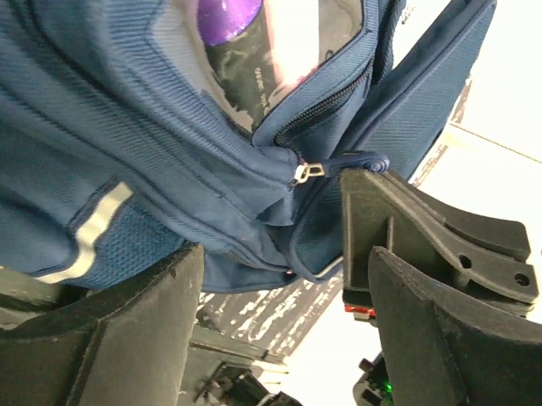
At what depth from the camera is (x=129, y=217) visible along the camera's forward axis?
0.588ft

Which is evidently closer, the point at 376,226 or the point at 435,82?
the point at 376,226

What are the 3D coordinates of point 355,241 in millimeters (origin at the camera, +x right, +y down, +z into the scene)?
(45, 20, 200)

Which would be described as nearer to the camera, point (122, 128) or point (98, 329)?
point (98, 329)

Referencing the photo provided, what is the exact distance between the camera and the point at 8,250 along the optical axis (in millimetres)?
141

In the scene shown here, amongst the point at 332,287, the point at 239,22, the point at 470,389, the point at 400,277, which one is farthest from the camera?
the point at 332,287

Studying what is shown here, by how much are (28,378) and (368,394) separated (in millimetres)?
302

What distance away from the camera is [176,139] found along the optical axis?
5.49 inches

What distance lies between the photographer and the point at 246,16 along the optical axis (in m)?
0.125

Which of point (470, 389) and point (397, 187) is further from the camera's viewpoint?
point (397, 187)

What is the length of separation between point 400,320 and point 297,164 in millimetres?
97

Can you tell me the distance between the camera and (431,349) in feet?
0.268

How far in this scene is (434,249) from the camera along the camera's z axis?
0.616 feet

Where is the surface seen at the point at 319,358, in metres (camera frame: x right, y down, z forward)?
(0.114, 0.362, 0.871)

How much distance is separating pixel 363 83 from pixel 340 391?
80.3 centimetres

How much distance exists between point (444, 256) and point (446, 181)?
880mm

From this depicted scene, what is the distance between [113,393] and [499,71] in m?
0.892

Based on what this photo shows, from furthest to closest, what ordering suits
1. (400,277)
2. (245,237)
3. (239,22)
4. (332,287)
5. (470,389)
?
(332,287) > (245,237) > (239,22) > (400,277) > (470,389)

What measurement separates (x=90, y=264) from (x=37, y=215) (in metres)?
0.035

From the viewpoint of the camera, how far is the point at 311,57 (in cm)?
15.7

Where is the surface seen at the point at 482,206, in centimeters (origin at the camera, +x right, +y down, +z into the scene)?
(53.1, 0.8, 92.3)

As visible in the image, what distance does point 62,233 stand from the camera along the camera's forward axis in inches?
6.07

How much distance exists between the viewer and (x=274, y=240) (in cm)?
24.5
